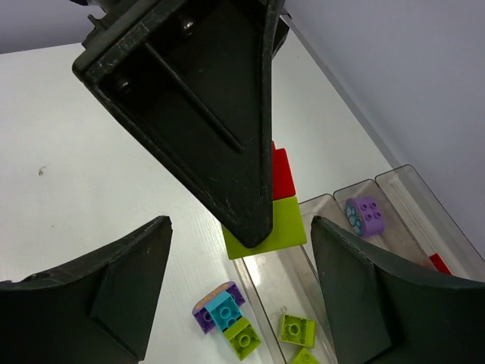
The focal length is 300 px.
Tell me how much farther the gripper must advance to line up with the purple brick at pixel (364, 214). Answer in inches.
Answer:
Estimated 6.6 inches.
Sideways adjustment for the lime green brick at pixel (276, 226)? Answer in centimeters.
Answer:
It comes to 1.5 centimeters right.
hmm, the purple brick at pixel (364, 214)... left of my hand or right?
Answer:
Right, that's it.
